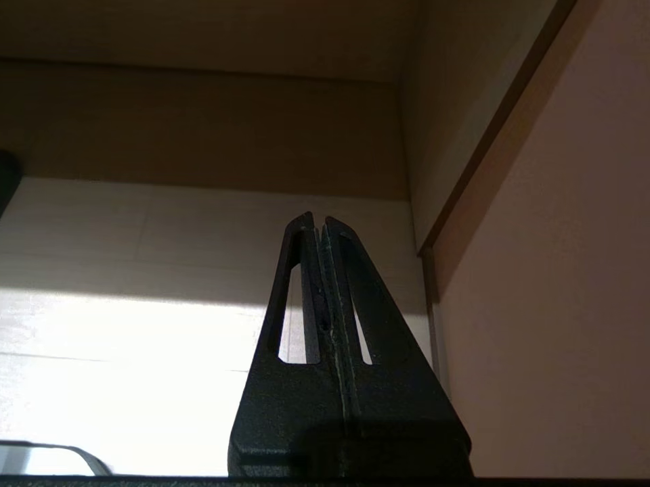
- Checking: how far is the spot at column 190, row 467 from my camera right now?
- 64.1 centimetres
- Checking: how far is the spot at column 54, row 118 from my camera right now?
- 98.3 centimetres
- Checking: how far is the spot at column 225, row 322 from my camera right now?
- 77.0 centimetres
